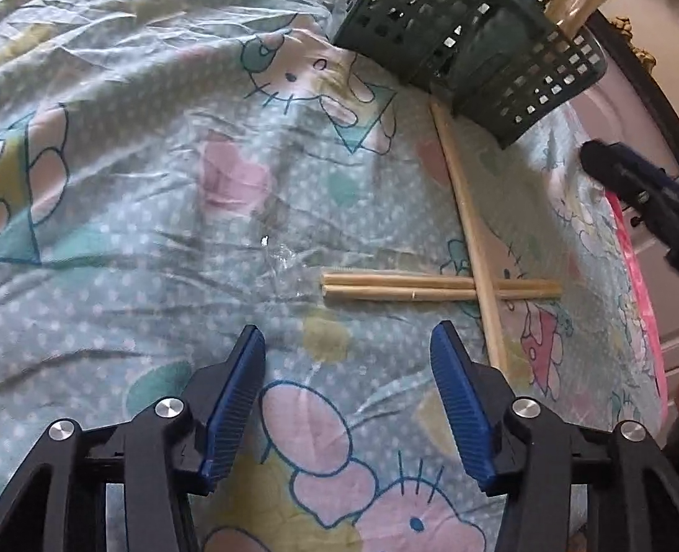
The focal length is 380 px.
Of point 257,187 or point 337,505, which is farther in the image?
point 257,187

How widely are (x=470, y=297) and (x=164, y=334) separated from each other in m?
0.140

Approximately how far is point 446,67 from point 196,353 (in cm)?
23.7

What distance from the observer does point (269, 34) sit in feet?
0.556

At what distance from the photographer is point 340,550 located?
0.351 feet

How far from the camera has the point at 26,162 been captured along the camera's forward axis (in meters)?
0.093

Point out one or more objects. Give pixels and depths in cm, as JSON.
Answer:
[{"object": "cloth", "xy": [95, 196], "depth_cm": 10.6}]

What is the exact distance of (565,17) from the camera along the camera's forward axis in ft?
0.709

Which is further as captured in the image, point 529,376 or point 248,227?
point 529,376

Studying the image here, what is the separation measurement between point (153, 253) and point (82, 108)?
65 millimetres

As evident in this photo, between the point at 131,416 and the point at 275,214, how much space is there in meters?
0.089

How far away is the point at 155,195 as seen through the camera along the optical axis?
0.390 ft

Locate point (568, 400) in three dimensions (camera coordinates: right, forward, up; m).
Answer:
(0.148, 0.207, -0.084)

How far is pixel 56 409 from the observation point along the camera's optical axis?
0.260 ft

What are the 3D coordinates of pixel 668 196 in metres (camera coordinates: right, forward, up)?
(0.137, 0.112, 0.029)

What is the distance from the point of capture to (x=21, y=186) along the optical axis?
0.298 feet

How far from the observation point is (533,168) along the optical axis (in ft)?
0.993

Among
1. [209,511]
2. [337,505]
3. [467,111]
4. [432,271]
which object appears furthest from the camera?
[467,111]
